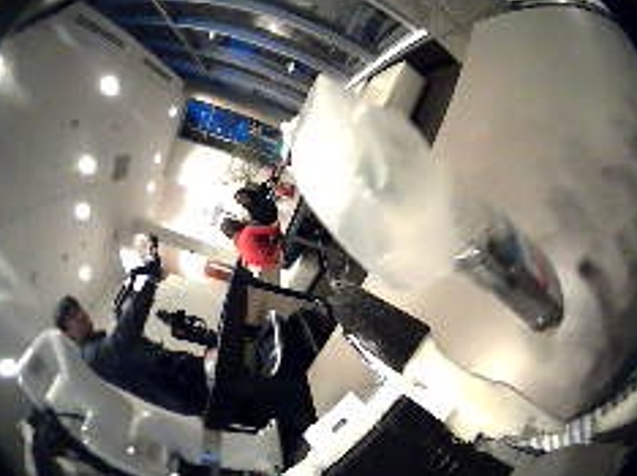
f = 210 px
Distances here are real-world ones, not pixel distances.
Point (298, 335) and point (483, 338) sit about eight hundred sixty-one millimetres from each other.
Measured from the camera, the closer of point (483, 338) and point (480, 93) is point (483, 338).
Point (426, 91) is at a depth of one thousand three hundred forty-three millimetres.
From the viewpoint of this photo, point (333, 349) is four hundred six millimetres away.
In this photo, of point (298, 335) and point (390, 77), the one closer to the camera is point (298, 335).
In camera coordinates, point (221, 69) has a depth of three thousand five hundred seventy-six millimetres.
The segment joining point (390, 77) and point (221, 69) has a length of four thousand three hundred eighty-two millimetres.
